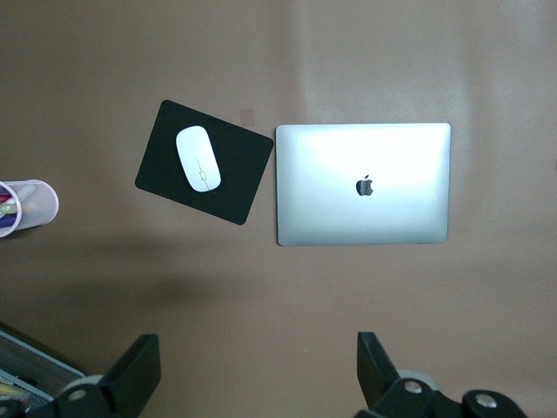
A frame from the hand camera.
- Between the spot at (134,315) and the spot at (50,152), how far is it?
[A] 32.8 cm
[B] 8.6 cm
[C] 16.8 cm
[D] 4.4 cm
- [A] 32.8 cm
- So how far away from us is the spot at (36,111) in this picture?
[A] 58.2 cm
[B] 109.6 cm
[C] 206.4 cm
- [A] 58.2 cm
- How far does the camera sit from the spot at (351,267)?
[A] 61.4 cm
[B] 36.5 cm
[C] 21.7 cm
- [A] 61.4 cm
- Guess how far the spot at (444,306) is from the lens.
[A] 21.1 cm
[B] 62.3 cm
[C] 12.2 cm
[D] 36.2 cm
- [B] 62.3 cm
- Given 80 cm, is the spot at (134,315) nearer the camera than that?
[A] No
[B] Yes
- [B] Yes
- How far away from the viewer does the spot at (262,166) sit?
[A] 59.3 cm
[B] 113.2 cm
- [A] 59.3 cm
